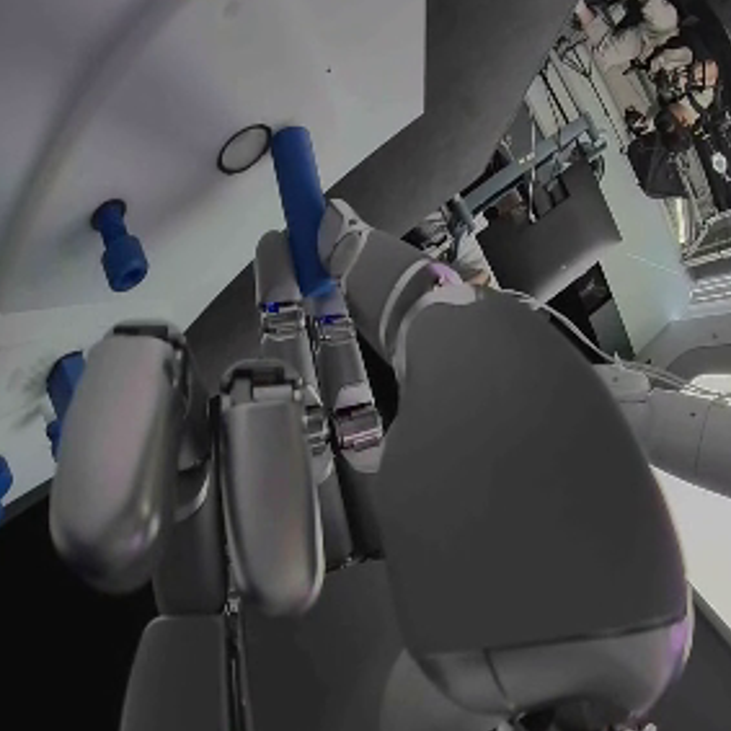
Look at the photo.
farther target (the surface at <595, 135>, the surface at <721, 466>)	surface at <595, 135>
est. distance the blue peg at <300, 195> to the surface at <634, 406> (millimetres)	456
